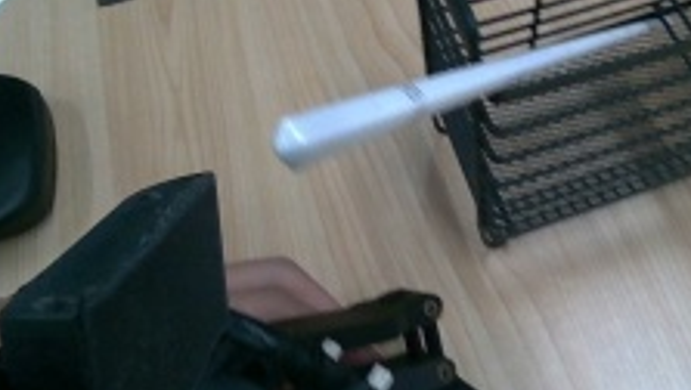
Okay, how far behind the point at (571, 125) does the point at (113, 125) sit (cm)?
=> Roughly 5.3 cm.
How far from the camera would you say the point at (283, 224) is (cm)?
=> I'd say 31.2 cm.
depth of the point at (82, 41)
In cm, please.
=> 39.1 cm, roughly.
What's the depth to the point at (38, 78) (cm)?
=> It's roughly 38.3 cm from the lens.
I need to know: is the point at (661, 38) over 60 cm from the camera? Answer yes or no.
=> No.
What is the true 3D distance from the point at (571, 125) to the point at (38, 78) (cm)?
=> approx 28.3 cm
